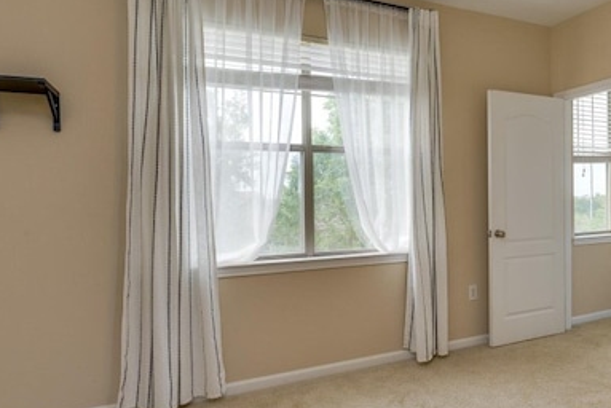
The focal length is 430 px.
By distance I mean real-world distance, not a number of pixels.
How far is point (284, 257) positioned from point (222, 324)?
55cm

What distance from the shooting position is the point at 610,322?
3.62 metres

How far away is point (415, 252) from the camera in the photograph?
2998mm

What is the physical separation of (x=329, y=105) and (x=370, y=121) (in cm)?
30

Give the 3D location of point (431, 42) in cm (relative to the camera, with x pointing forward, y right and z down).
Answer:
(305, 93, -118)

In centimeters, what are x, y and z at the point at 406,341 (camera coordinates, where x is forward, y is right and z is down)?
(307, 75, 100)

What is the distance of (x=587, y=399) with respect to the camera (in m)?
2.31

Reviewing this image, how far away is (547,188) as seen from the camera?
336 cm

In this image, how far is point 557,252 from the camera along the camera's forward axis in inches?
134

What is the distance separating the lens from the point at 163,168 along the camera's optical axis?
2.53 metres

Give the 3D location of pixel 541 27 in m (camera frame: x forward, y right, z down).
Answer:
(3.52, 2.07, -1.54)

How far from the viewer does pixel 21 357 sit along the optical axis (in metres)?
2.49

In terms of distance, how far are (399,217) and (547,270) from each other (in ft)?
4.86

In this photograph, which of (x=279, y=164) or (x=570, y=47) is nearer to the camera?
(x=279, y=164)

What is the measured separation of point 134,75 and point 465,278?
8.68 feet

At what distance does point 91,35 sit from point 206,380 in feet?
6.65

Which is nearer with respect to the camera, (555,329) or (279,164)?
(279,164)

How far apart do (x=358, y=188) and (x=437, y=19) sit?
1.43 meters

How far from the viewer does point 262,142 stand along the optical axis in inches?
107

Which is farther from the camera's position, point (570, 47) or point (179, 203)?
point (570, 47)

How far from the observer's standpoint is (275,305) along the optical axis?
112 inches
